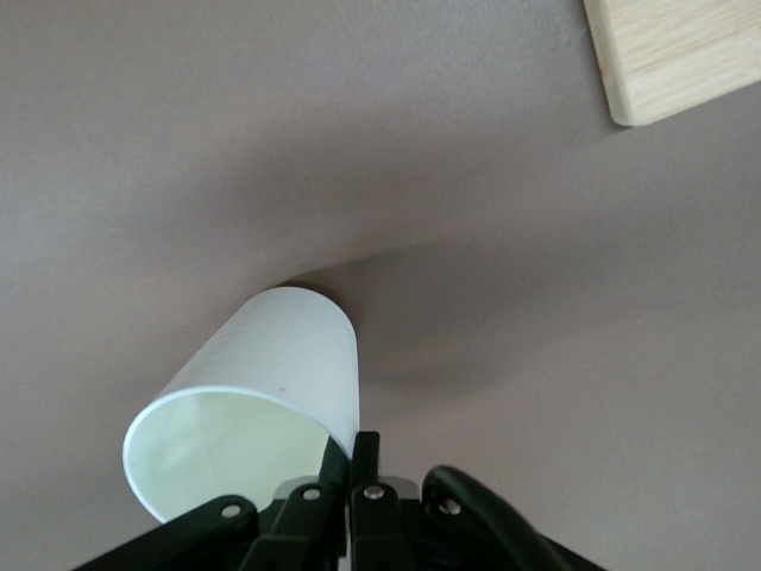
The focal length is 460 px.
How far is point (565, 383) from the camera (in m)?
0.216
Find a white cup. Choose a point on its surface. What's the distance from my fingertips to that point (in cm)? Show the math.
Where the fingertips would meet: pixel (352, 454), depth: about 16.4 cm
White cup: pixel (244, 421), depth: about 19.1 cm
Ahead = object depth - fingertip depth = 19.1 - 16.4 = 2.7 cm
Right of the fingertips: about -4.7 cm
Down from the fingertips: about -0.4 cm
Total distance = sqrt(ahead^2 + right^2 + down^2) = sqrt(2.7^2 + (-4.7)^2 + (-0.4)^2) = 5.4 cm
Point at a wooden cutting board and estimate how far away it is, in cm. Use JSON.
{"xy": [670, 54], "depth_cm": 15.2}
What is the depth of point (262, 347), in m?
0.148
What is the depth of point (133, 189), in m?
0.196
